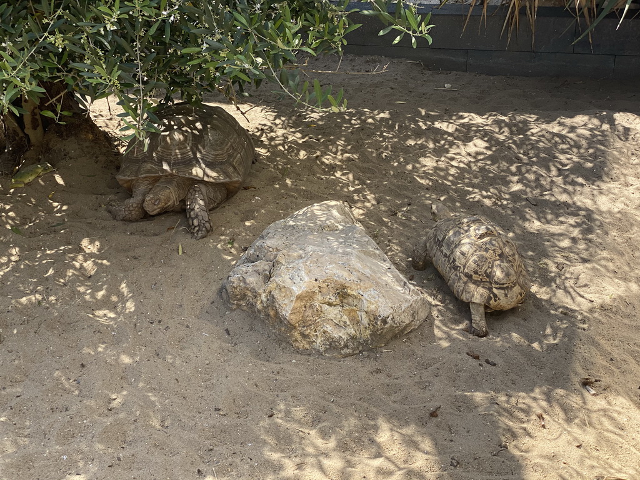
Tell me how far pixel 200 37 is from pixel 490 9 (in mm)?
5039

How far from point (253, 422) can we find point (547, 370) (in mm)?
1904

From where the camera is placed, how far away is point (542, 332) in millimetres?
3814

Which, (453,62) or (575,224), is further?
(453,62)

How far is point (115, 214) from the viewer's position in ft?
15.8

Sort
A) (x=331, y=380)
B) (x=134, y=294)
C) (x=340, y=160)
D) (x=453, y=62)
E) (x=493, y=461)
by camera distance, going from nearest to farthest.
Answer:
(x=493, y=461) → (x=331, y=380) → (x=134, y=294) → (x=340, y=160) → (x=453, y=62)

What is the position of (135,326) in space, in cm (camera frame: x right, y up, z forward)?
(-128, -60, 373)

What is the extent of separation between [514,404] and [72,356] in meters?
2.77

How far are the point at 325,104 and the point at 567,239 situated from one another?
143 inches

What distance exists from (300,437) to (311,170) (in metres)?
3.30

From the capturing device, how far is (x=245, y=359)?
11.4ft

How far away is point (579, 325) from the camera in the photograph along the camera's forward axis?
3834mm

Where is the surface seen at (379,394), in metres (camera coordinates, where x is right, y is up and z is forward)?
(0.36, -0.93, 3.25)

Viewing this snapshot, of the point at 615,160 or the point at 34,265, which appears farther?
the point at 615,160

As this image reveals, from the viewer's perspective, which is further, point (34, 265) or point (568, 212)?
point (568, 212)

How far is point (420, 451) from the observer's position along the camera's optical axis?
2.90 m

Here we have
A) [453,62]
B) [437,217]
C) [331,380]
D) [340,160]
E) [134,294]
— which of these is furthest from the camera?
[453,62]

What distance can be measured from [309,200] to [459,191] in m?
1.53

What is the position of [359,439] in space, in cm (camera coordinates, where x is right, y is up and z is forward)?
(22, -110, 297)

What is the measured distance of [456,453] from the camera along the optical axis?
9.46 ft

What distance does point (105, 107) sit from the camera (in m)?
6.83

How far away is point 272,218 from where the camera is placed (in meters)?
4.88

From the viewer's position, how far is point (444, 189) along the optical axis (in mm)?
5438
